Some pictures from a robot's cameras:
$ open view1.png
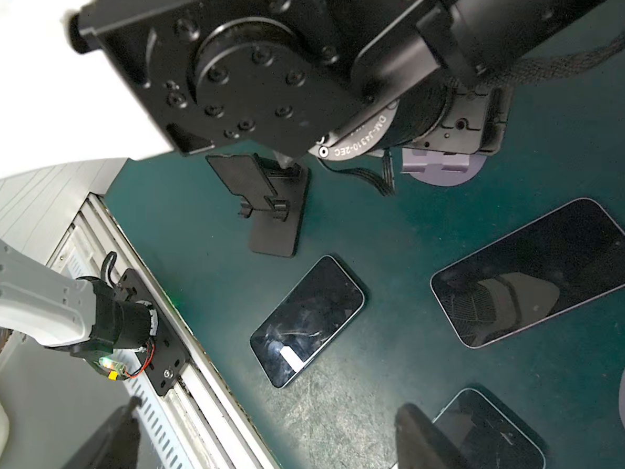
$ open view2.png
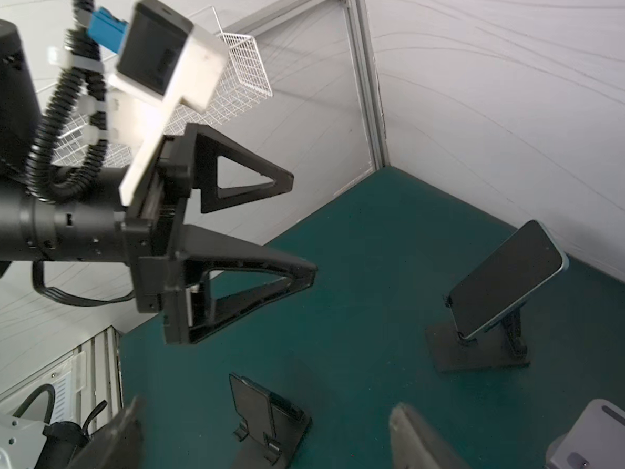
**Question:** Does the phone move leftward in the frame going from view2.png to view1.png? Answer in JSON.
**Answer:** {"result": "yes"}

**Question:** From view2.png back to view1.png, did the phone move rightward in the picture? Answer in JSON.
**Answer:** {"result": "no"}

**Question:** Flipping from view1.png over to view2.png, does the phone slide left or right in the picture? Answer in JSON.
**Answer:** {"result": "right"}

